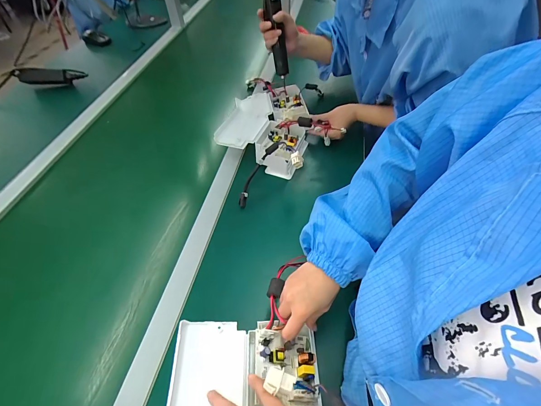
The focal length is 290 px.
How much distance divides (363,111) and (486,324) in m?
0.598

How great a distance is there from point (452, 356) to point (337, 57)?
0.791 meters

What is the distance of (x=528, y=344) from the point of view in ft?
0.492

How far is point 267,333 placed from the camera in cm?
39.2

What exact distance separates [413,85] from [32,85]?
1049mm

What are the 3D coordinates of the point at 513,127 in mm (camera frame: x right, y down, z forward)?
(185, -57, 211)

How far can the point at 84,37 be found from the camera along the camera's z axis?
1101 mm

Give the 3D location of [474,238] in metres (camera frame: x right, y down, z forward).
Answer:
(0.142, 0.025, 0.194)

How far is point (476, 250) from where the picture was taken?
18.8 centimetres

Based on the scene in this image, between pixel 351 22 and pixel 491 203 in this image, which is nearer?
pixel 491 203

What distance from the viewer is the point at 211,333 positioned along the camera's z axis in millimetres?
393

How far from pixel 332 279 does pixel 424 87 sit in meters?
0.388

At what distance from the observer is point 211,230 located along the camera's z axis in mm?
591

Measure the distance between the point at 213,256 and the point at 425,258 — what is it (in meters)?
0.439

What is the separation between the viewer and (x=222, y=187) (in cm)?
64.7

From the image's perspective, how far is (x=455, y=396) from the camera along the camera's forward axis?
159mm

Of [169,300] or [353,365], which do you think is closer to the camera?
[353,365]

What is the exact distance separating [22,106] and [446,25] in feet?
3.780

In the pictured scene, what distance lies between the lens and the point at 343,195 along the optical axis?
47.9cm

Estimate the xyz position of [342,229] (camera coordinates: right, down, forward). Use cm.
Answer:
(9.3, 3.4, 36.4)

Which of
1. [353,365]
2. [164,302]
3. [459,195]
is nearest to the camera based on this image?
[459,195]

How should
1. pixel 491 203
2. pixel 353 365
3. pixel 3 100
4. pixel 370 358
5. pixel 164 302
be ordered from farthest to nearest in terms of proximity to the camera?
pixel 3 100, pixel 164 302, pixel 353 365, pixel 370 358, pixel 491 203

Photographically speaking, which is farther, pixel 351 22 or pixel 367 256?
pixel 351 22
